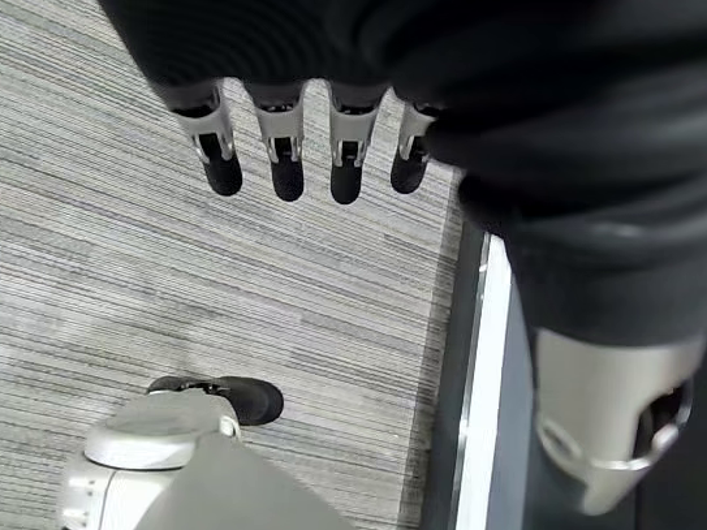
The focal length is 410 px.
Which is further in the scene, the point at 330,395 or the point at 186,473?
the point at 330,395

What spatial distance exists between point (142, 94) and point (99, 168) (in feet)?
0.443

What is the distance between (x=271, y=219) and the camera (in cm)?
65.1

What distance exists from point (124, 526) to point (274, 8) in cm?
26.4

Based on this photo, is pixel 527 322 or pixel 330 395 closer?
pixel 527 322

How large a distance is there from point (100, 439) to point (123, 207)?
40.9cm

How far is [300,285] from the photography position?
64.4 centimetres

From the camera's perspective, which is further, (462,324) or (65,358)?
(462,324)

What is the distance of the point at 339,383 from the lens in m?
0.634

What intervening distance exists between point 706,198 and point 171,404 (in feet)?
1.143

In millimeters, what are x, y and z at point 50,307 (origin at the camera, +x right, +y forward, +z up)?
(-380, 501, -54)

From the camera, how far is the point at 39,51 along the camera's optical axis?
567 millimetres

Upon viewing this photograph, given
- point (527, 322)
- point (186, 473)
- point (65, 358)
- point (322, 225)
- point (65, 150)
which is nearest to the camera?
point (527, 322)

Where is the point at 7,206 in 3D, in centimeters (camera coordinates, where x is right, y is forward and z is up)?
(-43.6, 50.8, 7.3)

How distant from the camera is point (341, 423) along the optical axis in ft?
2.033

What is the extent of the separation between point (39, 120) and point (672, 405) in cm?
70.6

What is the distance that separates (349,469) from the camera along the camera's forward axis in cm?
60.8

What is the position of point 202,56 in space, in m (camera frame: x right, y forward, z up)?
(-0.027, 0.076, 0.038)

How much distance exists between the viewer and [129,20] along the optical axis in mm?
67

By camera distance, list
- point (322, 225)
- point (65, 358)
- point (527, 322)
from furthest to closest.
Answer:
point (322, 225) → point (65, 358) → point (527, 322)

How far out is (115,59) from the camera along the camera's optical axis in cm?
60.9

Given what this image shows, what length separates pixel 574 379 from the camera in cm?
6.3

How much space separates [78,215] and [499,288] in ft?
1.945
